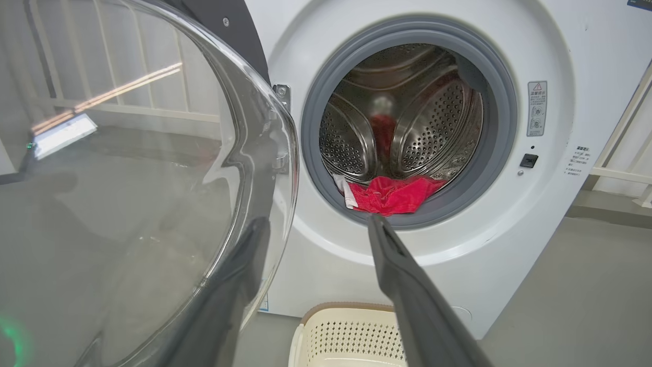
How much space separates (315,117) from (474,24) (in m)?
0.230

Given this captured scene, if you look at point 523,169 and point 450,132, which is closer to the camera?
point 523,169

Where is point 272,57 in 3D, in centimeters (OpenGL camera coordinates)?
(-6.9, 16.3, -32.6)

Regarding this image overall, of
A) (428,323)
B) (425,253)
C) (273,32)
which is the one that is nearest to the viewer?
(428,323)

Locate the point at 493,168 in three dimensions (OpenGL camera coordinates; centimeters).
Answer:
(25.5, 2.3, -38.7)

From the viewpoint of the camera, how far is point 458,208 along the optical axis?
0.428 metres

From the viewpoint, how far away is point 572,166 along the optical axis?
35.8cm

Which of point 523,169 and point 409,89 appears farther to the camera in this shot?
point 409,89

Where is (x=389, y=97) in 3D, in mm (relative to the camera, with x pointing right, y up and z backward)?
(159, 212, -632)

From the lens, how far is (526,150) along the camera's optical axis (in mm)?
372

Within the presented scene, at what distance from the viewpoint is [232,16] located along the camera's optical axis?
0.728ft

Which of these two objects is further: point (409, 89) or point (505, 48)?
point (409, 89)

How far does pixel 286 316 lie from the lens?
590 mm

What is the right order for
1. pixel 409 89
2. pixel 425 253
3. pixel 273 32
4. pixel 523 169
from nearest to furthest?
pixel 273 32 → pixel 523 169 → pixel 425 253 → pixel 409 89

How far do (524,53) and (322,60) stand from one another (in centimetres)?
25.8

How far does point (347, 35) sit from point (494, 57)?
0.189 meters

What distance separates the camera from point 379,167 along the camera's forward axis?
71.9 cm

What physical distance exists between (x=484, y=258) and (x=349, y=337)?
0.299m

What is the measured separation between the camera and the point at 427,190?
465 mm

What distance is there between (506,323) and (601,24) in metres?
0.650

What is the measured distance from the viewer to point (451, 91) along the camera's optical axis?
599mm

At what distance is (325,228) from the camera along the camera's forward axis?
0.468m

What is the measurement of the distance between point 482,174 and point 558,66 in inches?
6.64
